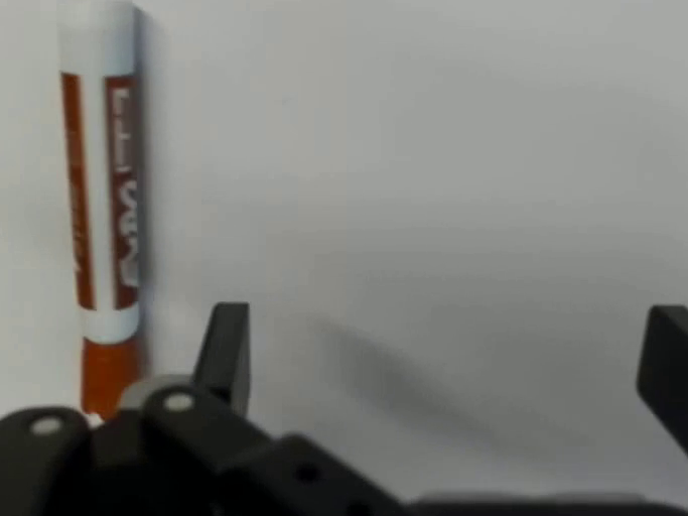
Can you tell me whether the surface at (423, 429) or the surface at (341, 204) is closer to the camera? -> The surface at (341, 204)
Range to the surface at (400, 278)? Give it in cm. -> 22.2 cm
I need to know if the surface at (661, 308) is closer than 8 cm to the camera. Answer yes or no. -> No
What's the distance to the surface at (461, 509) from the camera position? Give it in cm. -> 9.4 cm
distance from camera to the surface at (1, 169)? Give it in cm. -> 20.1 cm
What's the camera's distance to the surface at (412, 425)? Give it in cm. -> 24.4 cm
